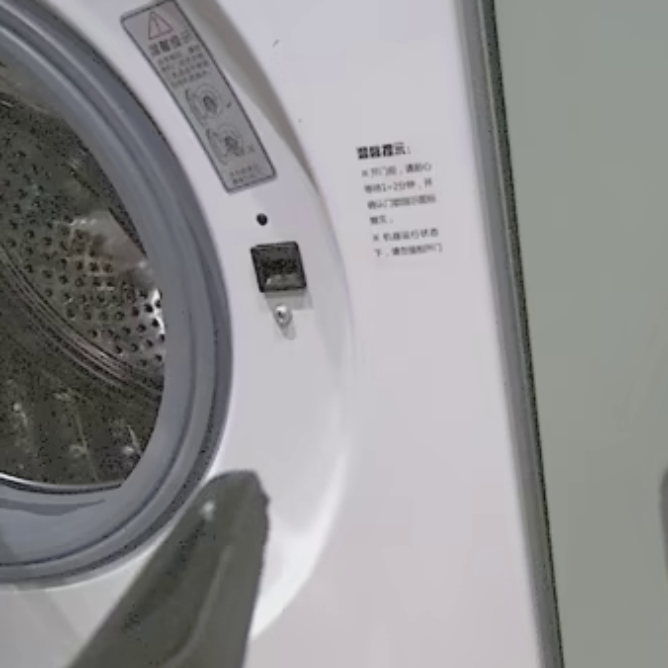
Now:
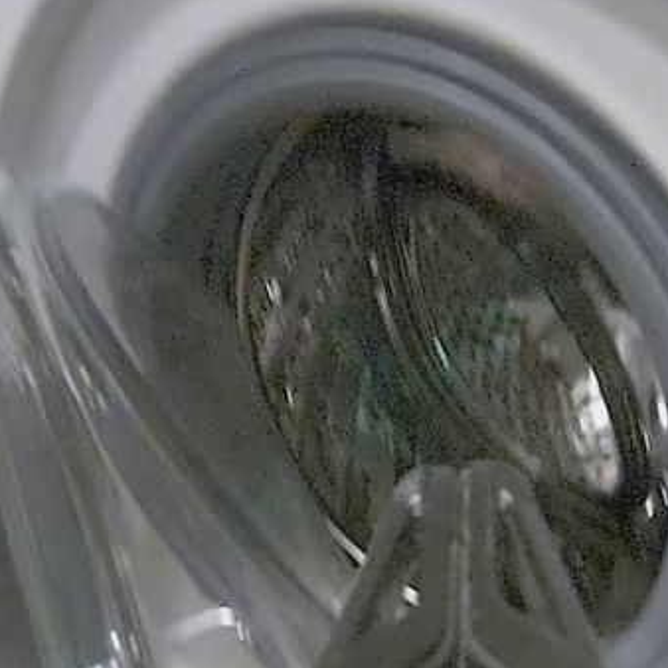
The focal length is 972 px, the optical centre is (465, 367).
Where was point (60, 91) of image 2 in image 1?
out of view
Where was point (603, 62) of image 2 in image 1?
out of view
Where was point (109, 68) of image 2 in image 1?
out of view
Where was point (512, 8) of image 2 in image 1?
out of view
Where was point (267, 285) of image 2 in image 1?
out of view
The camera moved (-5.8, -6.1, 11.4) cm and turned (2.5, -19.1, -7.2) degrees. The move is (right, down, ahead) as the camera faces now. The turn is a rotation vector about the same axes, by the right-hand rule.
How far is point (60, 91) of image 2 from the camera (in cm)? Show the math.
In image 1: out of view, so can't triangulate
Estimated depth ≈ 42.9 cm
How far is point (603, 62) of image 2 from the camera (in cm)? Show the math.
In image 1: out of view, so can't triangulate
Estimated depth ≈ 29.8 cm
